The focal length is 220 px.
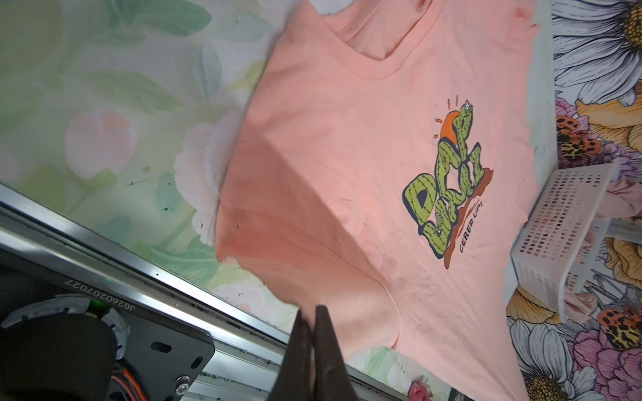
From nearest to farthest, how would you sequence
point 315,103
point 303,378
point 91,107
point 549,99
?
point 303,378 → point 91,107 → point 315,103 → point 549,99

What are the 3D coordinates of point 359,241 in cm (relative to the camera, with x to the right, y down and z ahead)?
(5.4, 5.2, 26.2)

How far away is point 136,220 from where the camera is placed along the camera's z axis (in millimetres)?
160

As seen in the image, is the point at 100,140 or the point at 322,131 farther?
the point at 322,131

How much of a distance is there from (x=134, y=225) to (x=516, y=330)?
0.98 m

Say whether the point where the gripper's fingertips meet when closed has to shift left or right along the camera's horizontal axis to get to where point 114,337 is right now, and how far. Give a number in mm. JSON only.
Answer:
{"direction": "left", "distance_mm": 81}

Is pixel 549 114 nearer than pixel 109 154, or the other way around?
pixel 109 154

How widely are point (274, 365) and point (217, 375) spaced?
0.16 meters

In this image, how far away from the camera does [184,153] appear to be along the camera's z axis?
16.7 centimetres

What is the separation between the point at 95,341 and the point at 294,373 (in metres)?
0.09

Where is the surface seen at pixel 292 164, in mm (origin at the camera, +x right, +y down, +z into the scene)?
(-19, -25, 206)

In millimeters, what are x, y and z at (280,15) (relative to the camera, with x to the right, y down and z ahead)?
(-27, -134, 182)

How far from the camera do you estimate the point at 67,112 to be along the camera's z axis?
132 millimetres

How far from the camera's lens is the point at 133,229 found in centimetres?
16.0

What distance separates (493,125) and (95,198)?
53.8cm

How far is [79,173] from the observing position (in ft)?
0.46

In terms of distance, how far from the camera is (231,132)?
0.593ft

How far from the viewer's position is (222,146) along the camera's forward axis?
0.18 metres

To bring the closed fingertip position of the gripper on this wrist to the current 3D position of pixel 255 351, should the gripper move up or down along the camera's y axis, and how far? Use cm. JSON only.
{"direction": "down", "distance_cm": 10.2}

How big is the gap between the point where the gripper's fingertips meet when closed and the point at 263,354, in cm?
18.9

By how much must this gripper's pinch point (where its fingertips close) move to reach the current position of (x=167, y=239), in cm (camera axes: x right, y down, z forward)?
(-11.0, -1.8, 7.9)

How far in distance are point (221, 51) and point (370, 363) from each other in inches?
16.43

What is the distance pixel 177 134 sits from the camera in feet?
0.53

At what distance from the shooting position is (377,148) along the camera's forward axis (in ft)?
0.84

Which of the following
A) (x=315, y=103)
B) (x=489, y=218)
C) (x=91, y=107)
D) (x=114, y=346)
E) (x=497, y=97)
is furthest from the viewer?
(x=489, y=218)

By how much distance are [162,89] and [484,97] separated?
0.44m

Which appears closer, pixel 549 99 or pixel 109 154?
pixel 109 154
